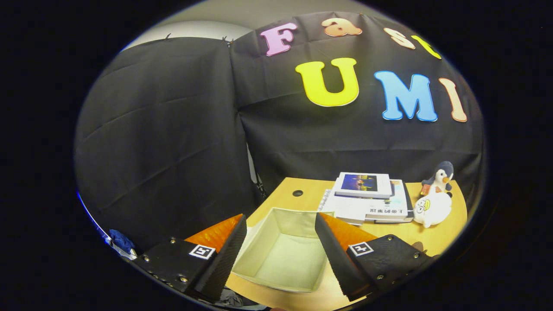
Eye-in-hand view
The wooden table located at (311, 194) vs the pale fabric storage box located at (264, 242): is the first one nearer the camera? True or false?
False.
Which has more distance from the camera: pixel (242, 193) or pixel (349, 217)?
pixel (242, 193)
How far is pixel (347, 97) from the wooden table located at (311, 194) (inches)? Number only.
24.3
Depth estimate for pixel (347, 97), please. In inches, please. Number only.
24.2
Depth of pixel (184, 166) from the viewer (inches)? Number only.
24.6
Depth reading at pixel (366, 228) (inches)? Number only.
15.7
